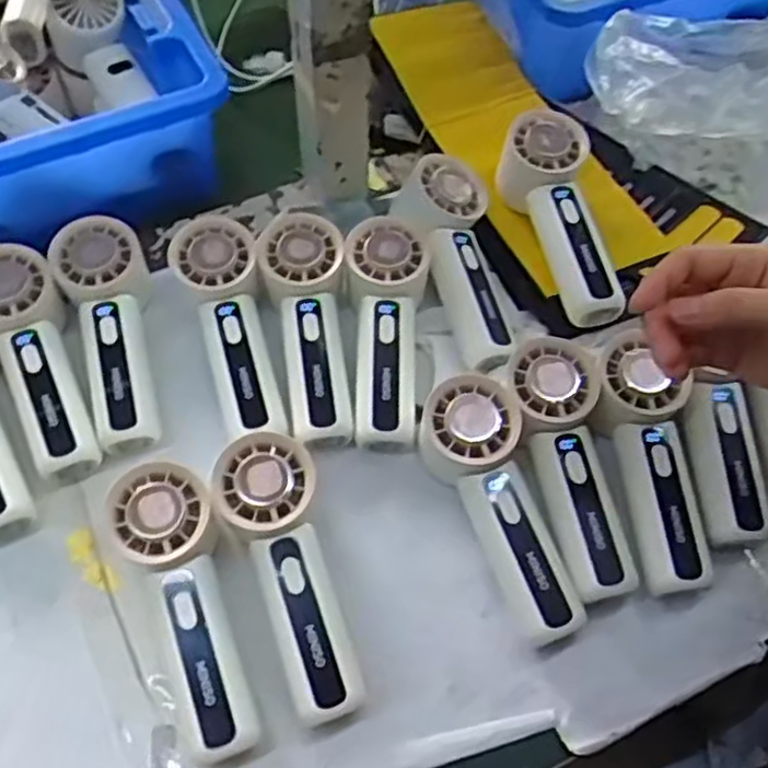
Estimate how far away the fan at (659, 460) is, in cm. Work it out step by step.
Edge pixels: (633, 326), (663, 594)
Actual size ≈ 17.1 cm
Size in the image = sqrt((663 - 633)^2 + (594 - 326)^2) = 270 px
Focal length ≈ 780 px
Distance = focal length * actual size / size in the image = 780 * 17.1 / 270 = 49.4 cm
